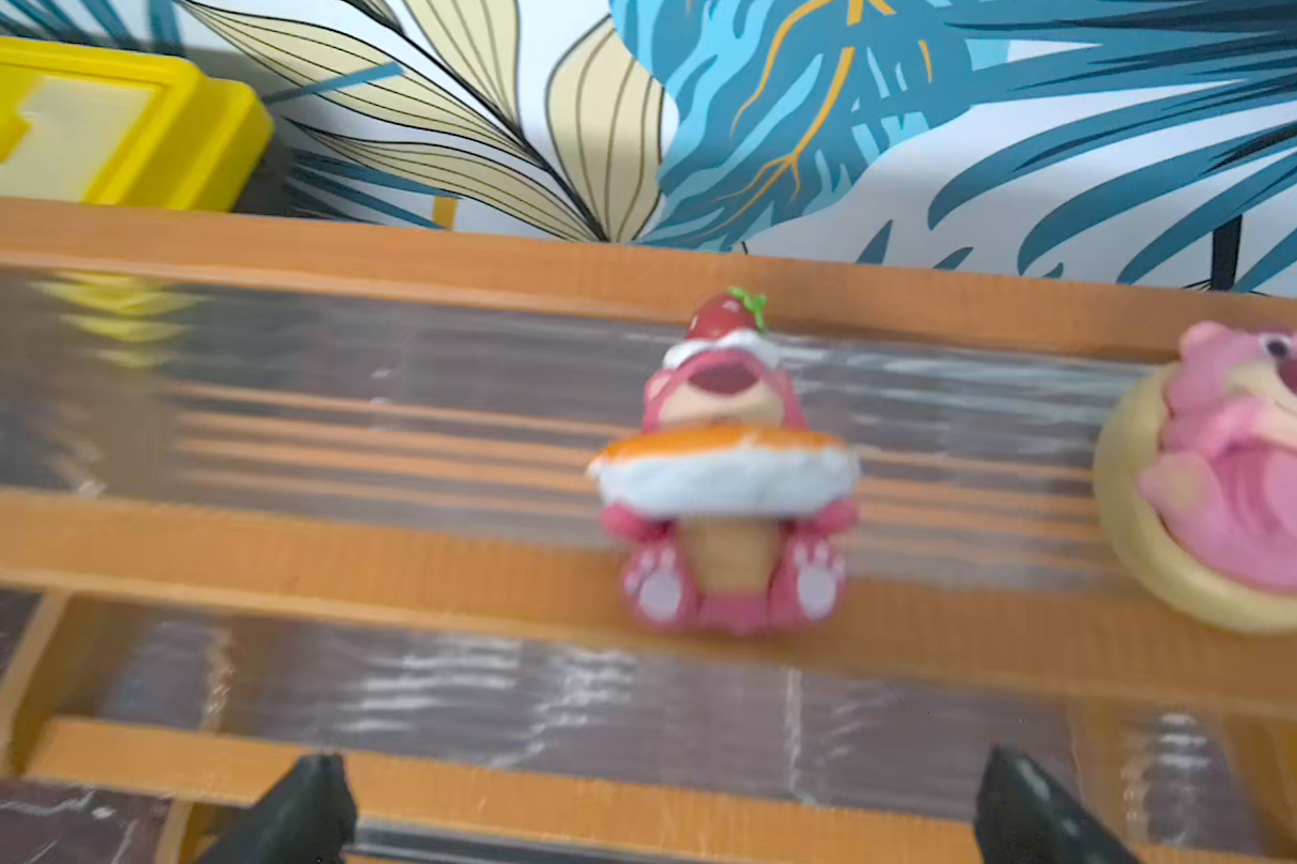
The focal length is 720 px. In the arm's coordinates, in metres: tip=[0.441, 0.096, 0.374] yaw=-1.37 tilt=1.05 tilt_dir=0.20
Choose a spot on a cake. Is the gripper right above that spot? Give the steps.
Cake: pixel (721, 480)
Where the gripper would land: (657, 857)
Error right in the image ≈ 0.010 m
Error up in the image ≈ 0.048 m
Image right, in the arm's axes = (cos(yaw), sin(yaw)) = (cos(-1.37), sin(-1.37)) = (0.199, -0.980)
Image up, in the arm's axes = (-sin(yaw), cos(yaw)) = (0.980, 0.199)
Move = error right * image right + error up * image up = 0.010 * (0.199, -0.980) + 0.048 * (0.980, 0.199) = (0.049, 0.000) m
Target = tip + move = (0.441, 0.096) + (0.049, 0.000) = (0.490, 0.096) m
Distance to move = sqrt(0.049^2 + 0.000^2) = 0.049 m
Lined up (within 0.02 m)? 0.049 >= 0.02, so no
